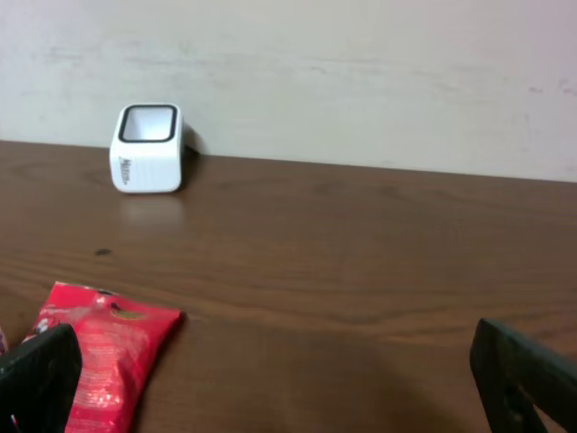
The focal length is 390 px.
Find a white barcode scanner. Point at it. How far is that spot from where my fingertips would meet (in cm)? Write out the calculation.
Where the fingertips would meet: at (268, 358), depth: about 9.5 cm
White barcode scanner: at (146, 148), depth: about 47.8 cm
Ahead = object depth - fingertip depth = 47.8 - 9.5 = 38.3 cm
Right of the fingertips: about -15.1 cm
Down from the fingertips: about -11.6 cm
Straight-line distance = sqrt(ahead^2 + right^2 + down^2) = sqrt(38.3^2 + (-15.1)^2 + (-11.6)^2) = 42.8 cm
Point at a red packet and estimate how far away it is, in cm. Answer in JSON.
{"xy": [122, 326], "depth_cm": 27.1}
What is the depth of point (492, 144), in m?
0.562
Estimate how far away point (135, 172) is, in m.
0.485
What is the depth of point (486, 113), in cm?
54.0
